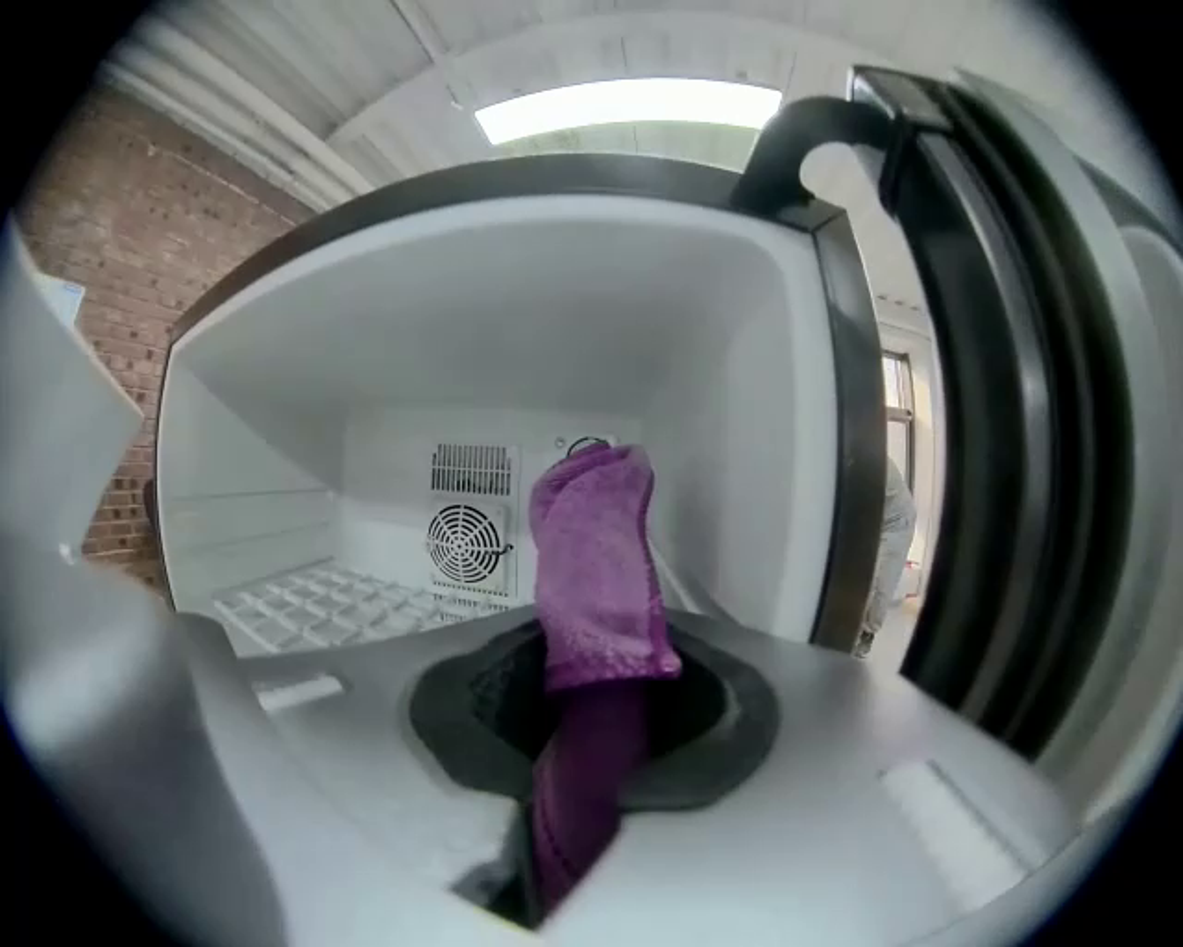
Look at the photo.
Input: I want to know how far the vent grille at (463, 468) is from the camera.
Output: 27.8 cm
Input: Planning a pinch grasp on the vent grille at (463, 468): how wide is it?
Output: 5.0 cm
